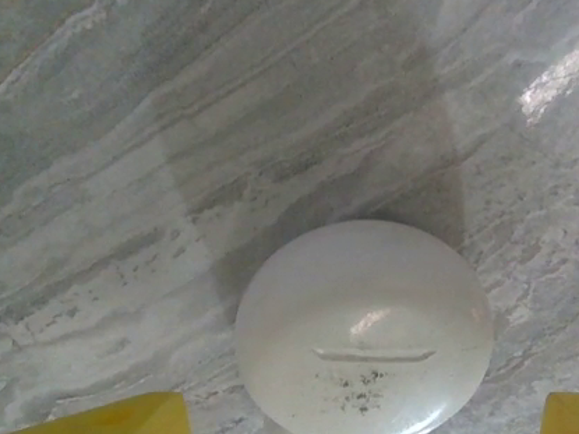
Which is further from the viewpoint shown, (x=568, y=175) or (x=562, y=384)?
(x=562, y=384)

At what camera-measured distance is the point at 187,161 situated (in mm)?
101

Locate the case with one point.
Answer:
(364, 334)

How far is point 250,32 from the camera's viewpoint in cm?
8.9

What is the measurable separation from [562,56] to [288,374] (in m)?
0.073

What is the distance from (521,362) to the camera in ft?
0.401

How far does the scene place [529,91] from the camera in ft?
0.298

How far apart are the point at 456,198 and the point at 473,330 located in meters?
0.025

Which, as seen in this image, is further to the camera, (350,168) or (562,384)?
(562,384)

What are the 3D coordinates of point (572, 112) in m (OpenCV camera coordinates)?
(0.050, -0.019, 0.092)

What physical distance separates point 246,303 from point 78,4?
57 mm

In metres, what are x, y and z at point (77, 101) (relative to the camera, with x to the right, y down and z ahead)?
(-0.035, -0.019, 0.097)

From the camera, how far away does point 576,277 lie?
0.110m

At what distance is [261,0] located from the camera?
0.087m

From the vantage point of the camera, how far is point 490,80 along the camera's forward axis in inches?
3.56

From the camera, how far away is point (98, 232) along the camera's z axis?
0.110 meters
